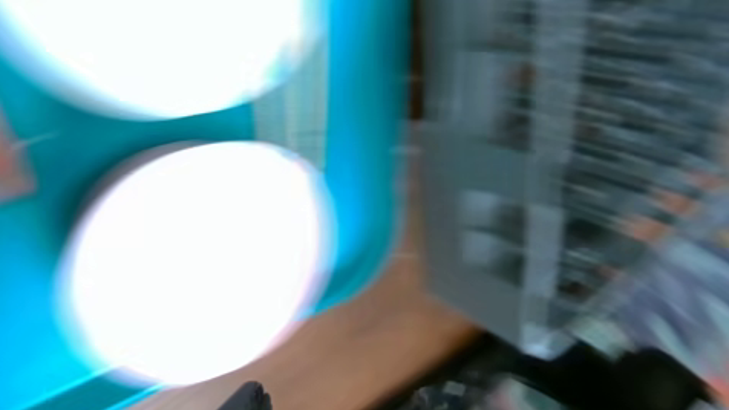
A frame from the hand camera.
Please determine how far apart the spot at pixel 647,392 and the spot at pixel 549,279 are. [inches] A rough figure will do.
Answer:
Roughly 7 in.
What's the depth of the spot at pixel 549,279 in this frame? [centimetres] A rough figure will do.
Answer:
31 cm or so.
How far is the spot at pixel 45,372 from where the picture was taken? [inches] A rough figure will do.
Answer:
The camera is 9 in from the spot at pixel 45,372.
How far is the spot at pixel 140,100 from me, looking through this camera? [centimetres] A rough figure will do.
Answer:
About 18 cm.
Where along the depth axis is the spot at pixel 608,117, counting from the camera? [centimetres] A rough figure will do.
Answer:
42 cm or so.
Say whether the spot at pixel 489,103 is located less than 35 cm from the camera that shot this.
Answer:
Yes
